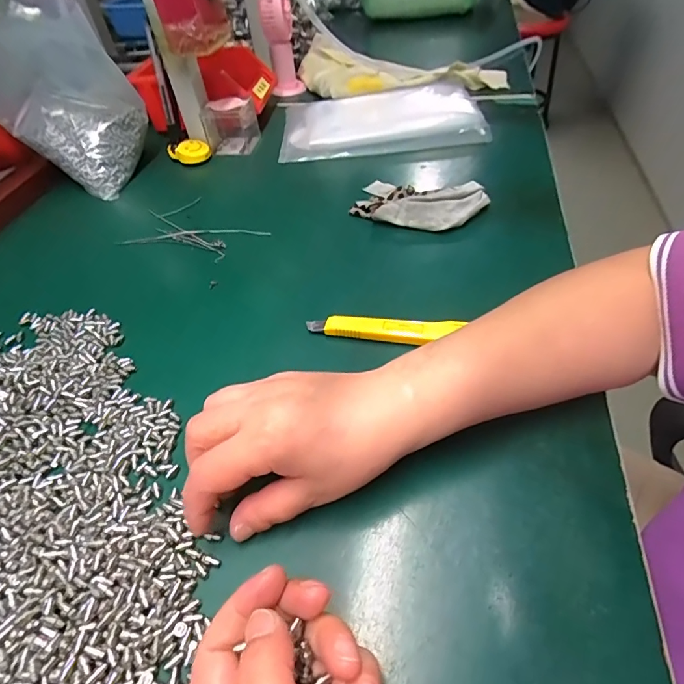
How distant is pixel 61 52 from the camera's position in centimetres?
47.2

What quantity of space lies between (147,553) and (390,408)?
0.157 meters

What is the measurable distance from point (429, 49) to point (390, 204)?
86.3 centimetres

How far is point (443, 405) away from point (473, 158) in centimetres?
39.2

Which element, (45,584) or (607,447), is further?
(607,447)

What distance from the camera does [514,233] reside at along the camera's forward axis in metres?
0.430

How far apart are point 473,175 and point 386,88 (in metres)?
0.250

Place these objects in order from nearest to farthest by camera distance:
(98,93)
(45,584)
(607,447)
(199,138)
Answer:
1. (45,584)
2. (607,447)
3. (98,93)
4. (199,138)

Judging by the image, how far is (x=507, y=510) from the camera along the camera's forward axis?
24.6 centimetres

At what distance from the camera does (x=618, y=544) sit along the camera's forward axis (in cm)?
23.2

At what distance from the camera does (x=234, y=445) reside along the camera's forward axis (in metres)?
0.222

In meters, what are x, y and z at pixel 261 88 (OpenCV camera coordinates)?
(-0.123, -0.385, 0.671)

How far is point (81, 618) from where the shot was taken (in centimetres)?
22.4

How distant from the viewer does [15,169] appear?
0.575m

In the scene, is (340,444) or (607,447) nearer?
(340,444)

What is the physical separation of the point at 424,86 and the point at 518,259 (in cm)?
35.8

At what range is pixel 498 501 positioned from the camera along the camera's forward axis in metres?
0.249

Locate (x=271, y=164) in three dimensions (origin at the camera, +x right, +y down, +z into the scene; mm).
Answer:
(-88, -223, 552)

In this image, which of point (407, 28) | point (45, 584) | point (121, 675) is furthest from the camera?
point (407, 28)

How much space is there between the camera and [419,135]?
0.563 meters

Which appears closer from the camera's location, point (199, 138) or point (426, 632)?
point (426, 632)

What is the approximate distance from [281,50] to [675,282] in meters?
0.694

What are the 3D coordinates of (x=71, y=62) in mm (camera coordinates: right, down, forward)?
(-295, -305, 482)
